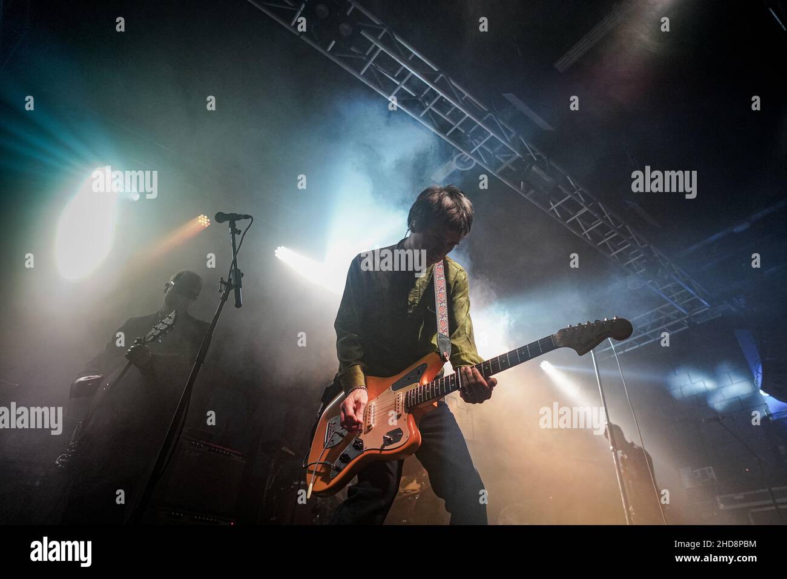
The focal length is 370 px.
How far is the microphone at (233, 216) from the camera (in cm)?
383.6
